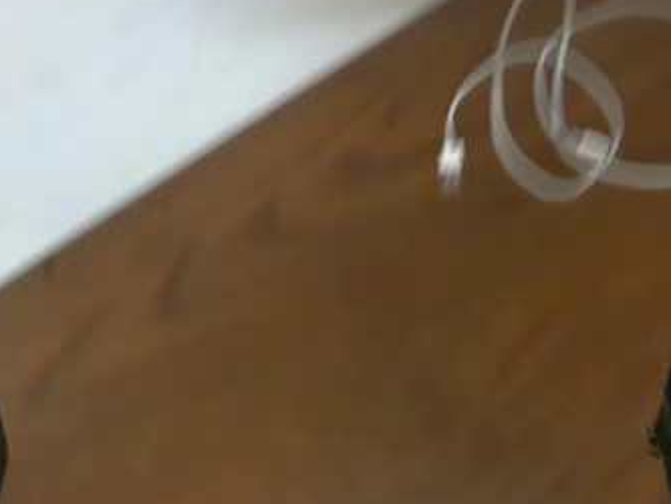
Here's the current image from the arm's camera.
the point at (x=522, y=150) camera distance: 42 centimetres
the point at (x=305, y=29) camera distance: 43 centimetres
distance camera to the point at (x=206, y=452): 45 centimetres
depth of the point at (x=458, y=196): 43 centimetres
